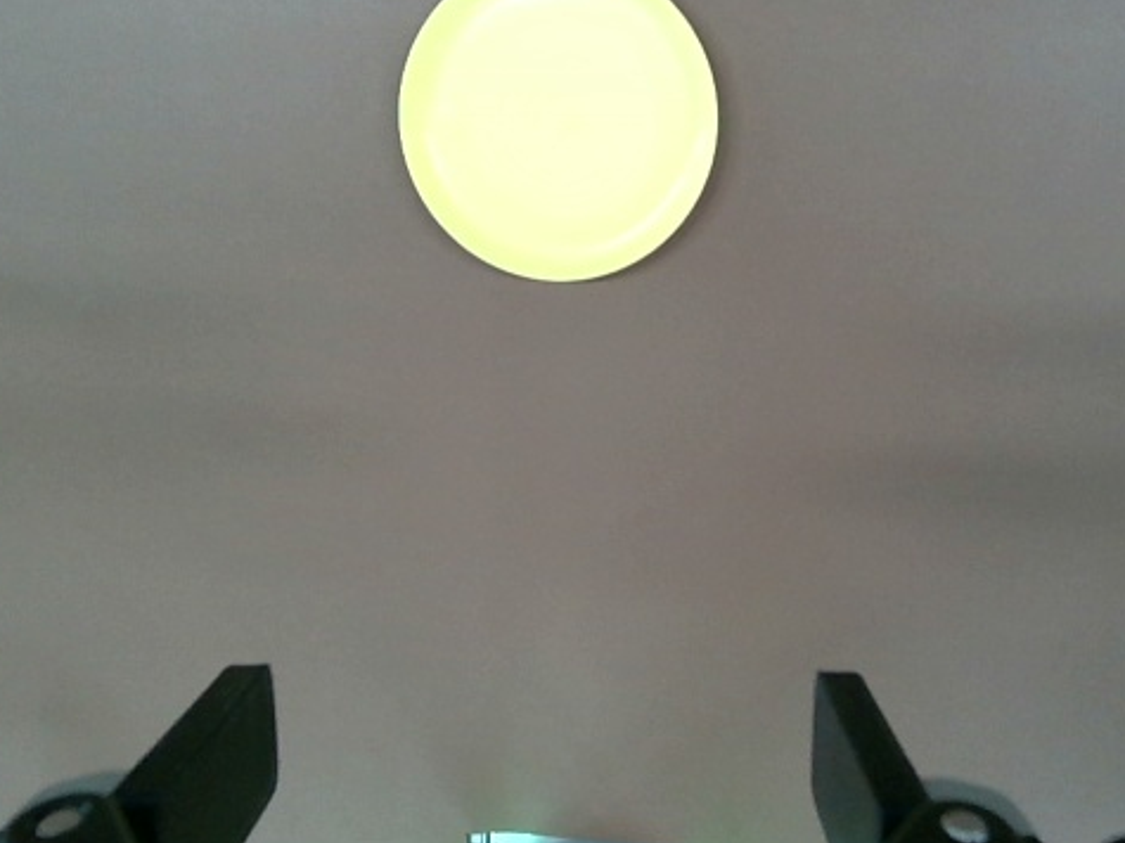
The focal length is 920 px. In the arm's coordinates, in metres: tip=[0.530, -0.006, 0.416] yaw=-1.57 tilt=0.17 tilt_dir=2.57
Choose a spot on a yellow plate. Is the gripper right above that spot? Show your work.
Yellow plate: pixel (557, 107)
Spot straight below the gripper: (653, 282)
Gap right in the picture ≈ -0.056 m
Gap up in the picture ≈ 0.106 m
Picture right, in the arm's axes = (cos(yaw), sin(yaw)) = (cos(-1.57), sin(-1.57)) = (0.001, -1.000)
Picture up, in the arm's axes = (-sin(yaw), cos(yaw)) = (1.000, 0.001)
Move = gap right × picture right + gap up × picture up = -0.056 × (0.001, -1.000) + 0.106 × (1.000, 0.001) = (0.106, 0.056) m
New position = tip + move = (0.530, -0.006) + (0.106, 0.056) = (0.636, 0.050) m
Distance to move = √(0.106² + 0.056²) = 0.120 m
Lined up (within 0.02 m)? 0.120 ≥ 0.02, so no
